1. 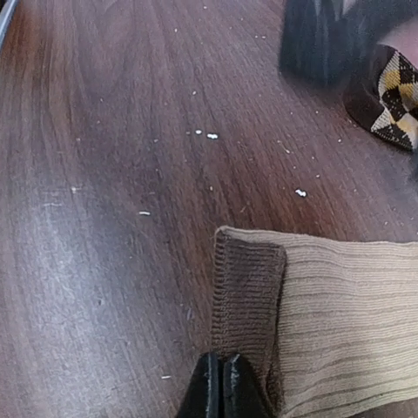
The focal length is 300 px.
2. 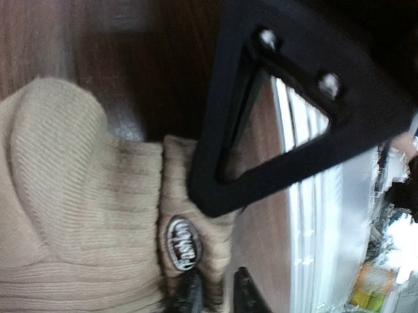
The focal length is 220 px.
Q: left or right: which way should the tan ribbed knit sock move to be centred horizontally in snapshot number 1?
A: left
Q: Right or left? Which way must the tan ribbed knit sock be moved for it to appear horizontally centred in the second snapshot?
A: right
